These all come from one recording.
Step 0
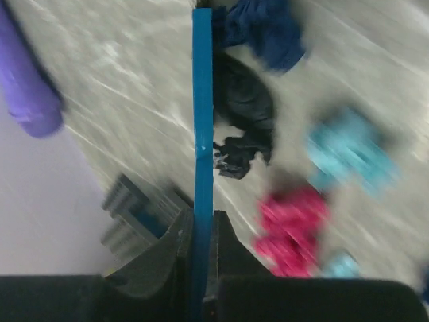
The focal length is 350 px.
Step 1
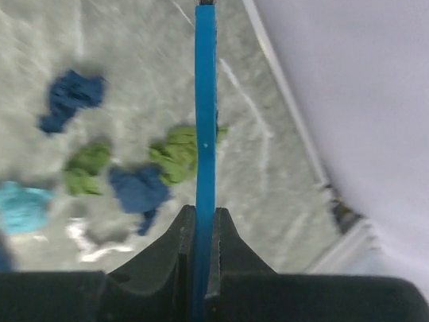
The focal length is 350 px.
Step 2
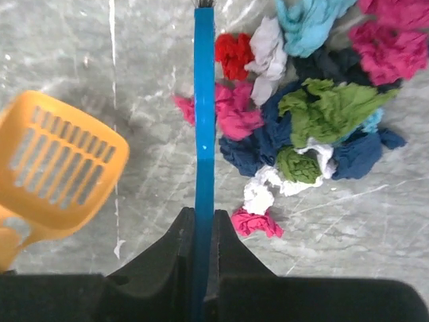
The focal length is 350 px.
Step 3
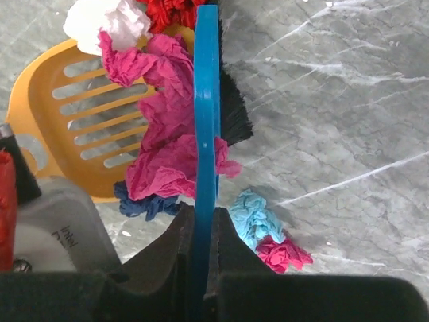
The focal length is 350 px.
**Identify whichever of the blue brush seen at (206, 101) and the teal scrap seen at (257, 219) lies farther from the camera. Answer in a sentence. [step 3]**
Given the blue brush seen at (206, 101) and the teal scrap seen at (257, 219), the farther one from the lens is the teal scrap.

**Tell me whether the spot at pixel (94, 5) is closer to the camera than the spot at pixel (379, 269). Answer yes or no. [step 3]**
Yes.

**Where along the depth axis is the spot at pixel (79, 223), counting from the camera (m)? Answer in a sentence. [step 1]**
The spot at pixel (79, 223) sits 0.304 meters from the camera.

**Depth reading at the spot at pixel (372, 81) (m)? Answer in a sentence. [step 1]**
The photo places the spot at pixel (372, 81) at a depth of 0.289 meters.

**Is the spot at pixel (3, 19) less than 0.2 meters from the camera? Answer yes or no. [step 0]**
No.

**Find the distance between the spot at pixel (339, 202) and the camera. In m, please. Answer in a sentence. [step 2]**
From where the picture was taken, the spot at pixel (339, 202) is about 0.323 meters away.

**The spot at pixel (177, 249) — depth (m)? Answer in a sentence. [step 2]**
In camera coordinates, the spot at pixel (177, 249) has a depth of 0.094 meters.

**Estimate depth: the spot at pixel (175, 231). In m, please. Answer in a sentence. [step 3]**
The distance from the camera to the spot at pixel (175, 231) comes out to 0.109 meters.

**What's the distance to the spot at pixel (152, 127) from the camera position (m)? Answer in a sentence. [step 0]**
From the lens, the spot at pixel (152, 127) is about 0.302 meters away.

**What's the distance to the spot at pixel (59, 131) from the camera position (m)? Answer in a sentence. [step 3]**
The distance from the camera to the spot at pixel (59, 131) is 0.206 meters.

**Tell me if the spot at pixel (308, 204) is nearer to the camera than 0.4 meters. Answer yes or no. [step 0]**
Yes.

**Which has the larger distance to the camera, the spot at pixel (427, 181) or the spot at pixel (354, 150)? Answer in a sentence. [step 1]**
Comparing the spot at pixel (427, 181) with the spot at pixel (354, 150), the object at greater depth is the spot at pixel (354, 150).

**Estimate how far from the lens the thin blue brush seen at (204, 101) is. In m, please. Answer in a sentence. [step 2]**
The thin blue brush seen at (204, 101) sits 0.137 meters from the camera.

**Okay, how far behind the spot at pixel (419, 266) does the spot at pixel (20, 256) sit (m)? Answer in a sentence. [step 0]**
The depth gap between the spot at pixel (419, 266) and the farther spot at pixel (20, 256) is 0.217 meters.

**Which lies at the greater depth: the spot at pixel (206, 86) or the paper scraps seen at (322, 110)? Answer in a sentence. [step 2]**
In terms of distance to the camera, between the spot at pixel (206, 86) and the paper scraps seen at (322, 110) the larger belongs to the paper scraps seen at (322, 110).

